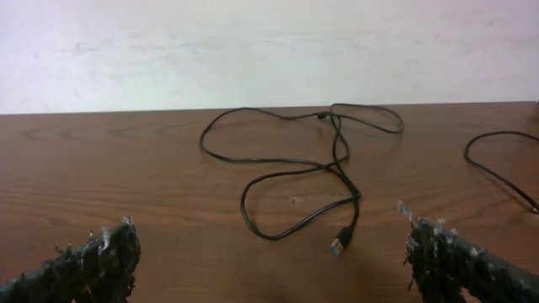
Input: Is the small USB plug at 343,238 right of the gripper or left of it?
Output: right
Input: How much more must the gripper move forward for its fingers to be level with the small USB plug at 343,238? Report lengths in m.
Output: about 0.155 meters
